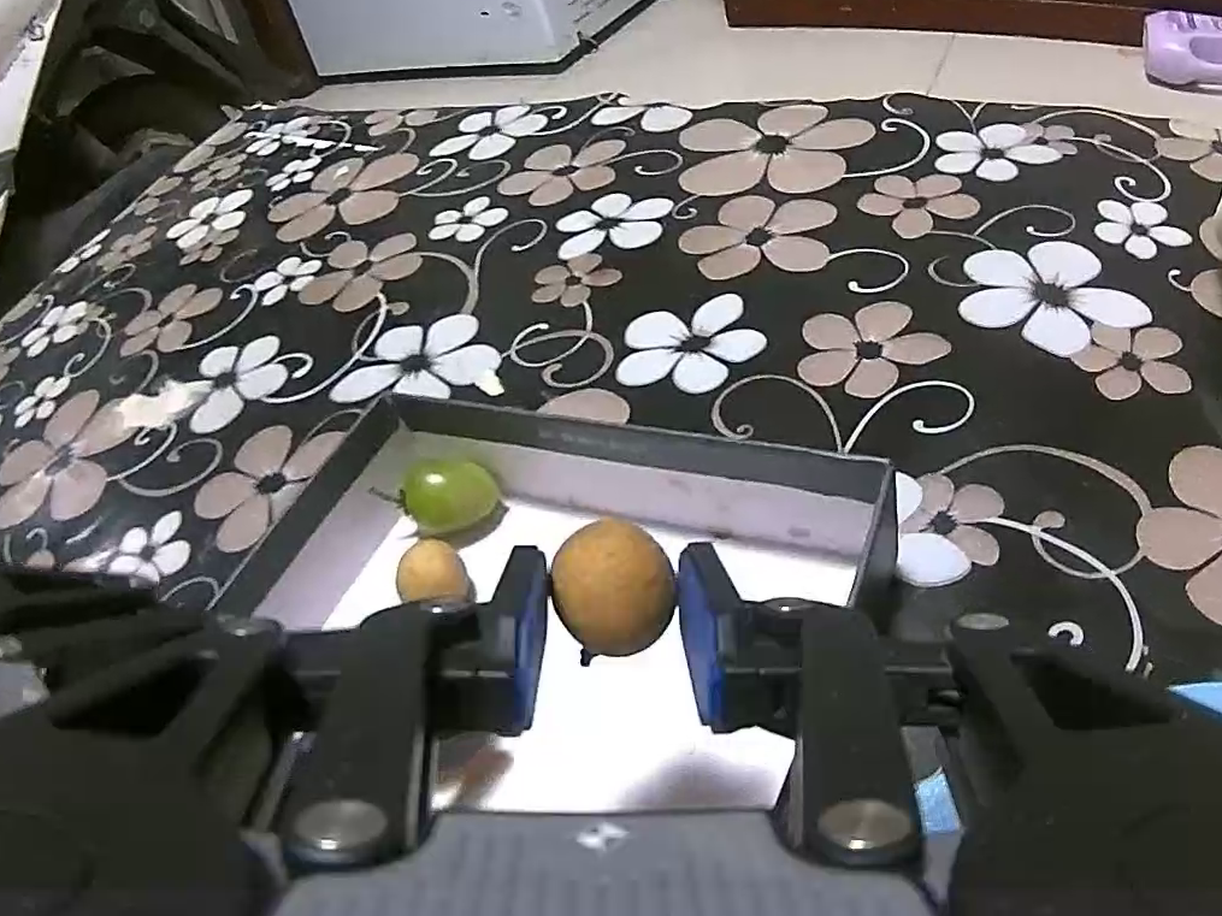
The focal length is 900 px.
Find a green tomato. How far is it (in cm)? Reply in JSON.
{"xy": [454, 491], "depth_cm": 28.2}
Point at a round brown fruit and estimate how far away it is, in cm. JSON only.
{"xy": [614, 595], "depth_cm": 13.2}
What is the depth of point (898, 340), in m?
0.32
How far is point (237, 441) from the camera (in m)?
0.37
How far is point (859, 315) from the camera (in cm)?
33.2
